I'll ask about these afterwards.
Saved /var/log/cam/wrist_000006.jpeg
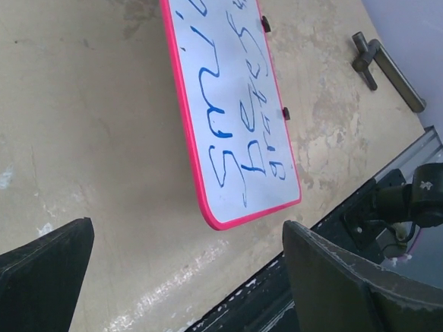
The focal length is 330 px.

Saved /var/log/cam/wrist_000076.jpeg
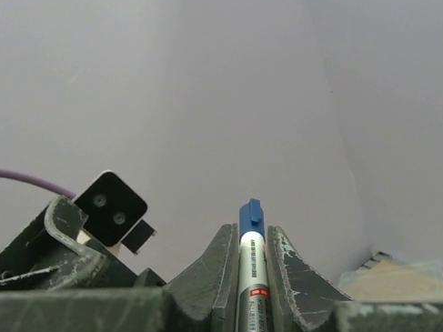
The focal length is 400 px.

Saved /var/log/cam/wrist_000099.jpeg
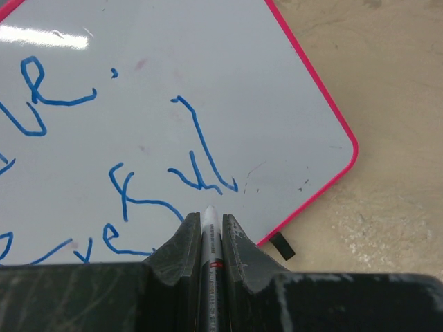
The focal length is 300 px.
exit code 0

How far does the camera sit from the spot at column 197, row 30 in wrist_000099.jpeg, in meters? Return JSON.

{"result_m": 0.249}

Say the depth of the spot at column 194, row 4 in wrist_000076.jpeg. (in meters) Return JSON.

{"result_m": 0.704}

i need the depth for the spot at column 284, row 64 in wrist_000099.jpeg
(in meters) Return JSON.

{"result_m": 0.264}

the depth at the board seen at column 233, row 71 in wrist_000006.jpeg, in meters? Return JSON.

{"result_m": 0.344}

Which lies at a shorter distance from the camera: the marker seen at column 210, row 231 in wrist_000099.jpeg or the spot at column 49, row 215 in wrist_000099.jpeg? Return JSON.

{"result": "marker seen at column 210, row 231 in wrist_000099.jpeg"}

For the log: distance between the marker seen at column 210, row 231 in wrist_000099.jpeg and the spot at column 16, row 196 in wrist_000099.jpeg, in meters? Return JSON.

{"result_m": 0.203}

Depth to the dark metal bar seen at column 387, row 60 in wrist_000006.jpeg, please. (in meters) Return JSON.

{"result_m": 0.704}

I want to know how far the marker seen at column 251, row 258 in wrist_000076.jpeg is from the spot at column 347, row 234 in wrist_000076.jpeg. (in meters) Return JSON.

{"result_m": 0.836}

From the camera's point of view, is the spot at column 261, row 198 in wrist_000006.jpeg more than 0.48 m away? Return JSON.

{"result": false}

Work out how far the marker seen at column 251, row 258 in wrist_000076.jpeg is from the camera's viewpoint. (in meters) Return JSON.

{"result_m": 0.118}

